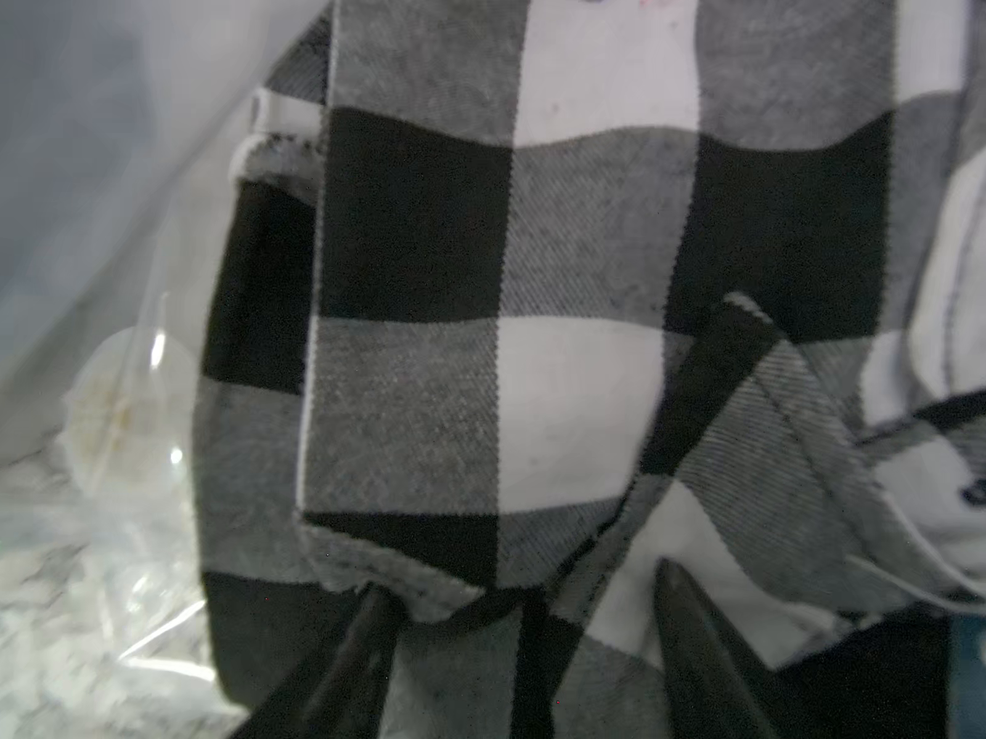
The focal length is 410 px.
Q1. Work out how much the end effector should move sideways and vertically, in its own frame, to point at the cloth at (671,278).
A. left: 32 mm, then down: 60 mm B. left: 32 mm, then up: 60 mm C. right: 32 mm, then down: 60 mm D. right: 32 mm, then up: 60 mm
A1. D

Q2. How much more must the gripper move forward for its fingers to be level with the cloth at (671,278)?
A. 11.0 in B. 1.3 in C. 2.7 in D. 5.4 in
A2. B

